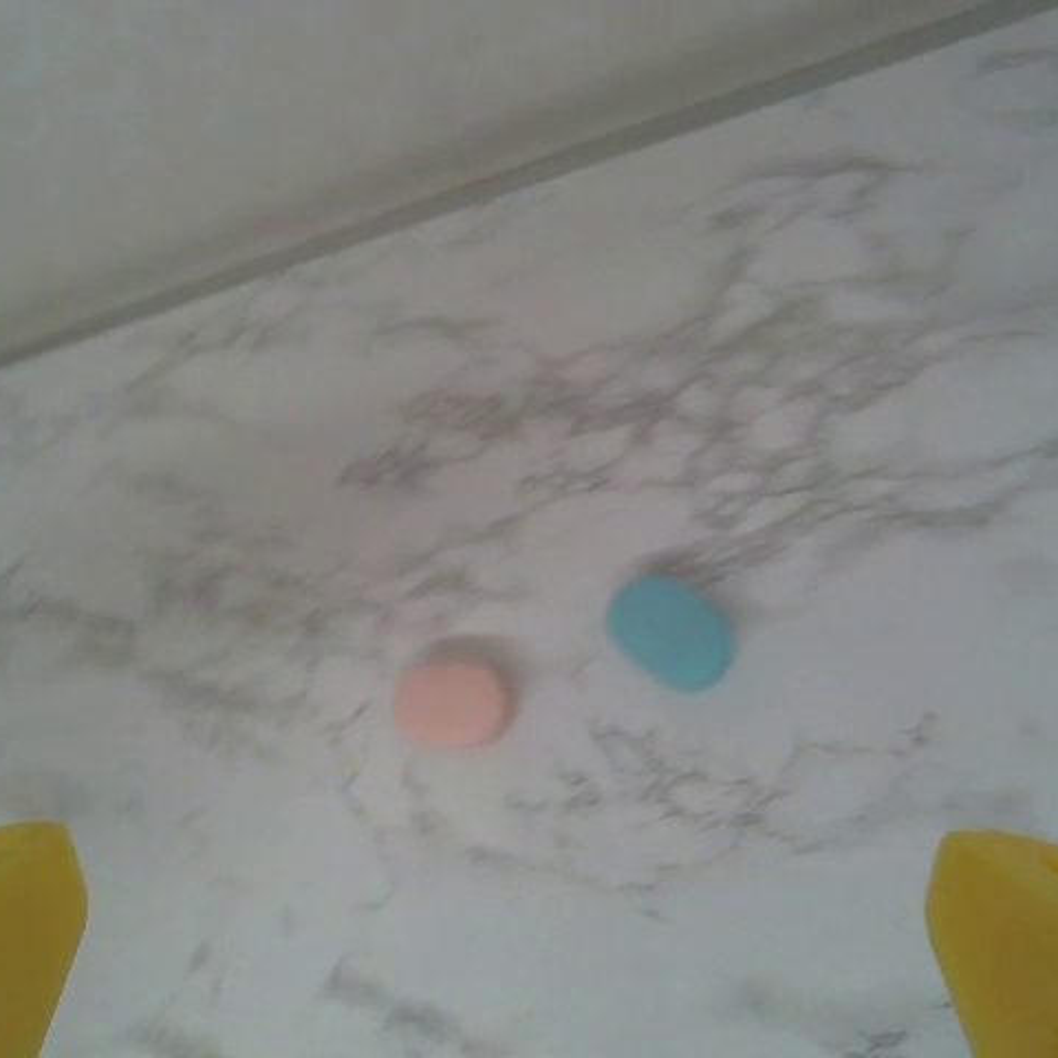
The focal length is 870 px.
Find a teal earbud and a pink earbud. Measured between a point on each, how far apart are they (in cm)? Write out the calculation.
Teal earbud: pixel (673, 631), depth ≈ 39.1 cm
Pink earbud: pixel (452, 702), depth ≈ 42.0 cm
Offset in the image plane ≈ 10.7 cm
Depth offset = 42.0 - 39.1 = 2.9 cm
Total distance = √(offset in the image plane² + depth offset²) = √(10.7² + 2.9²) = 11.1 cm
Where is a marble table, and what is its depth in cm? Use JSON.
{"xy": [898, 331], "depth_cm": 41.7}
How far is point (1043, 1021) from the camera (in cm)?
7.5
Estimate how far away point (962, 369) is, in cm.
40.1
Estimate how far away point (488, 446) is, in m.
0.487
